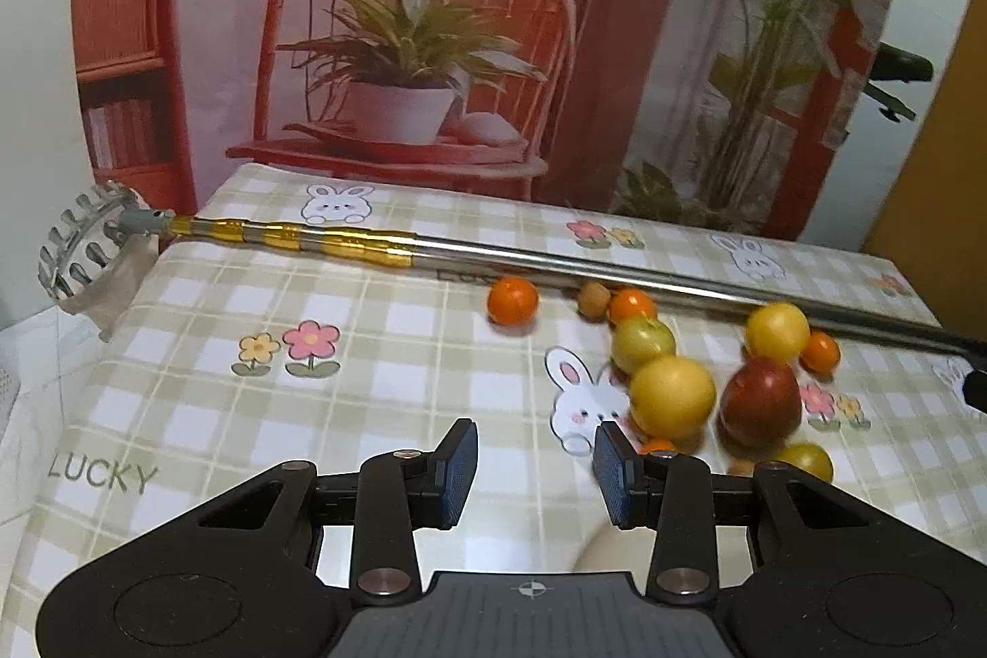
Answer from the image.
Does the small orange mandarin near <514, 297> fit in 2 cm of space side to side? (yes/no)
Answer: No.
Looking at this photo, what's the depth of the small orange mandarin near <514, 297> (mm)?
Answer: 376 mm.
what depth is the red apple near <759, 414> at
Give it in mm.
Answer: 310 mm.
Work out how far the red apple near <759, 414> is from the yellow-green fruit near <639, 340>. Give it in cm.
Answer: 10.0 cm.
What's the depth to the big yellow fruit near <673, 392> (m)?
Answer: 0.305 m.
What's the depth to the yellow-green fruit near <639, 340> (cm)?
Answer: 35.0 cm.
